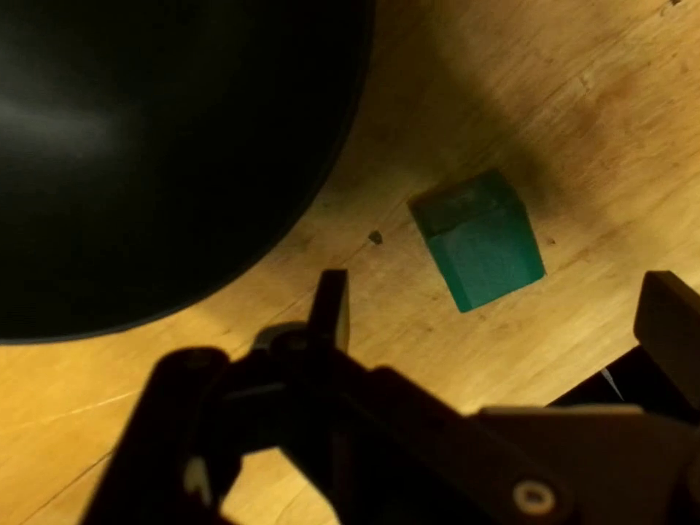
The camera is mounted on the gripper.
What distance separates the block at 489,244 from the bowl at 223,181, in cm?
My estimate is 9.7cm.
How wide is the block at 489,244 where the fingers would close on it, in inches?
Around 1.5in across.
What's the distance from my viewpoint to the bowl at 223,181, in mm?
Its depth is about 172mm.
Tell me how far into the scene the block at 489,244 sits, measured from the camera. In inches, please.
7.9in.
